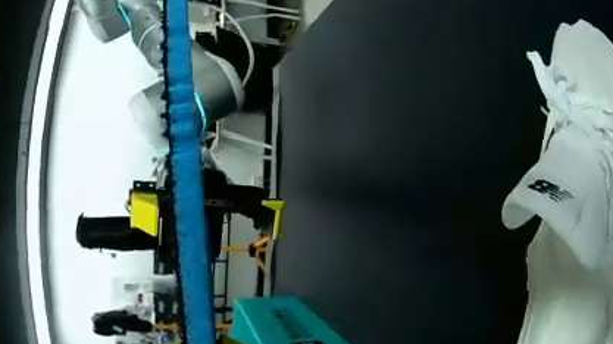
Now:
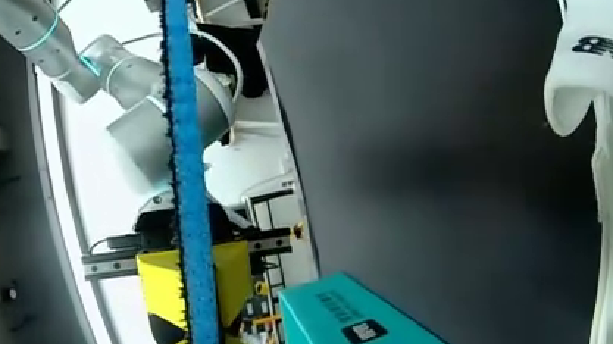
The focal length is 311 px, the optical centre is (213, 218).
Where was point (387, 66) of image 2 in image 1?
[392, 130]
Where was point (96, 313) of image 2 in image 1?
[38, 279]
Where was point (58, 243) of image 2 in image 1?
[19, 201]
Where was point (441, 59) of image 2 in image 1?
[440, 140]
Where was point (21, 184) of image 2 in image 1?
[0, 132]
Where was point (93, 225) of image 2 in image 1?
[57, 192]
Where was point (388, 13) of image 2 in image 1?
[408, 88]
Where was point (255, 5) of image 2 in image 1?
[275, 25]
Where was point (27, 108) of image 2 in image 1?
[28, 59]
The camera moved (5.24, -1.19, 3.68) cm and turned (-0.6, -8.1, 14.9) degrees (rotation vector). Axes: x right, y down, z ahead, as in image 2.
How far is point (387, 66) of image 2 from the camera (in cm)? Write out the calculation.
Match in image 1: (392, 130)
Lens distortion: too large to triangulate
Depth ≈ 30.8 cm
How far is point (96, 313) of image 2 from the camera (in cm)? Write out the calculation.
Match in image 1: (38, 279)
Lens distortion: too large to triangulate
Depth ≈ 292.5 cm
